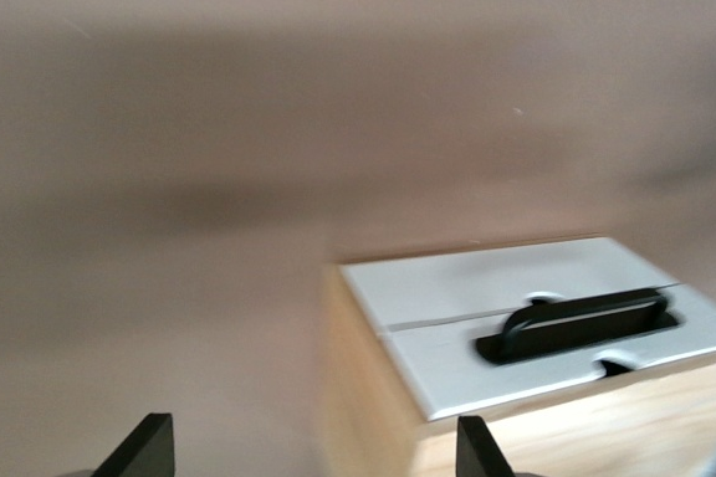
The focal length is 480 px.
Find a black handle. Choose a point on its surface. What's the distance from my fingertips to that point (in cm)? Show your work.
Where the fingertips would meet: at (316, 425), depth ≈ 16.4 cm
Black handle: at (537, 331), depth ≈ 36.7 cm
Ahead = object depth - fingertip depth = 36.7 - 16.4 = 20.3 cm
Right of the fingertips ≈ 15.6 cm
Down from the fingertips ≈ 0.4 cm
Total distance = √(ahead² + right² + down²) = √(20.3² + 15.6² + 0.4²) = 25.6 cm
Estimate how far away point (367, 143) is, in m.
0.416
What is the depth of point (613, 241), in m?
0.551
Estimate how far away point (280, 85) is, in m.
0.368
